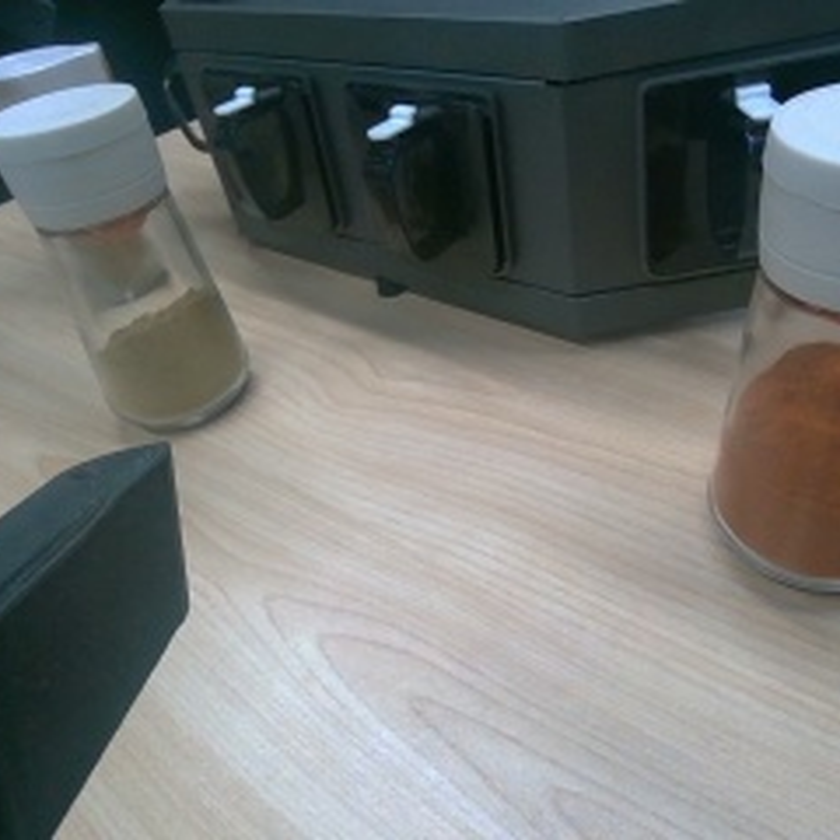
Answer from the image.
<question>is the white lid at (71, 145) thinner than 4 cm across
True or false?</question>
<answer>False.</answer>
